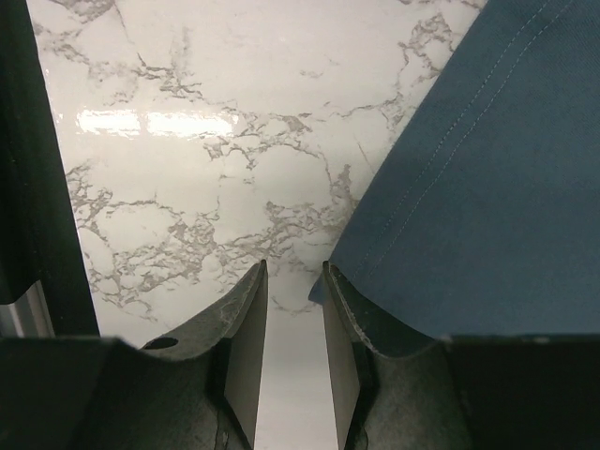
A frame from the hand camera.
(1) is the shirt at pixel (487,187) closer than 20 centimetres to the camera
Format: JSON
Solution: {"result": true}
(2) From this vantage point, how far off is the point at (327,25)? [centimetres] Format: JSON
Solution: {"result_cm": 12.6}
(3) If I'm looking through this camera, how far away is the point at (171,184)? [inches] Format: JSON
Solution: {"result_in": 5.8}
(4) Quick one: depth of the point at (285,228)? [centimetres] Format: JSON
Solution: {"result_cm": 15.5}
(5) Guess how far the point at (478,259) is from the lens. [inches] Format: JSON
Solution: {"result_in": 6.3}
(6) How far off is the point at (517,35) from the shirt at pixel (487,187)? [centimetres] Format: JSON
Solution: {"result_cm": 5.5}
